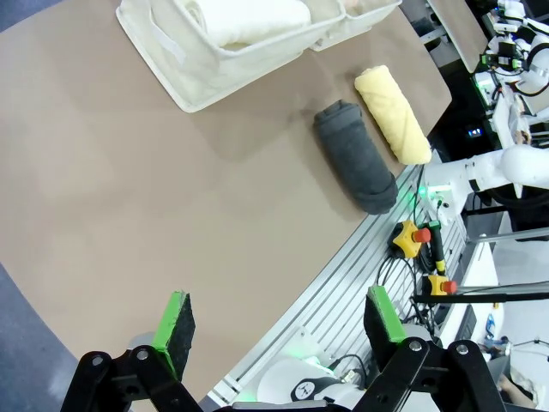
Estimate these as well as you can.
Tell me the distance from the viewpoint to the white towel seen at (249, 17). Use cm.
around 40.2 centimeters
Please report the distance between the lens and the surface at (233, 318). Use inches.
around 16.0 inches
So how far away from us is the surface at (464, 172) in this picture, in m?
around 0.830 meters
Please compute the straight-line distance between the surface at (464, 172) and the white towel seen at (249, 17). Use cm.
around 77.6 centimeters
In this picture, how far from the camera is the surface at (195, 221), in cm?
around 39.7 centimeters
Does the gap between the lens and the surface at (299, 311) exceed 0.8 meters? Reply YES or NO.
NO
